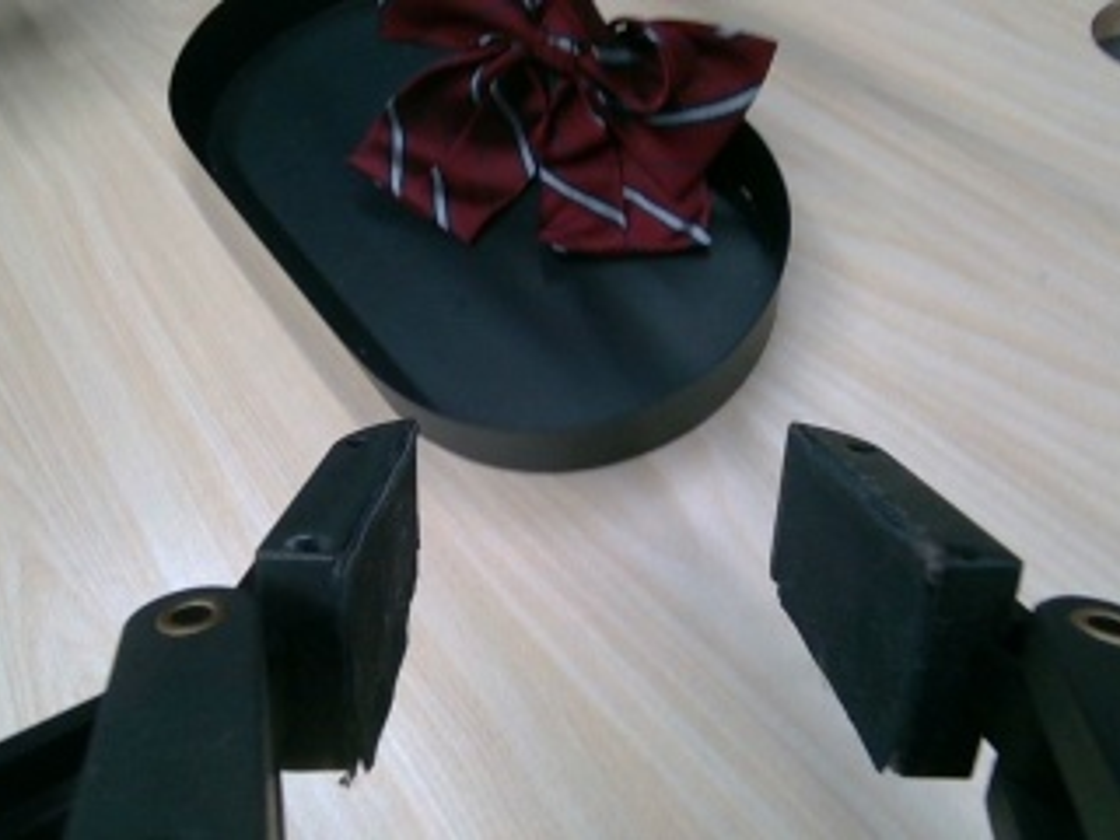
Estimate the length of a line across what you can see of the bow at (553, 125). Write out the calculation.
True span ~ 12.0 cm
Edges: (396, 94), (712, 157)
Apparent span = sqrt((712 - 396)**2 + (157 - 94)**2) = 322 px
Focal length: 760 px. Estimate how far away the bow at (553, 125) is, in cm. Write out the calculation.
Distance from the camera = focal length * true span / apparent span = 760 * 12.0 / 322 = 28.3 cm
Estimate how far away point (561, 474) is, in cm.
24.1
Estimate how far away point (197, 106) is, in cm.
34.3
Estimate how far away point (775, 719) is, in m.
0.198
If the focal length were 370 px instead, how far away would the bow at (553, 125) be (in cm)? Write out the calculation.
Distance from the camera = focal length * true span / apparent span = 370 * 12.0 / 322 = 13.8 cm
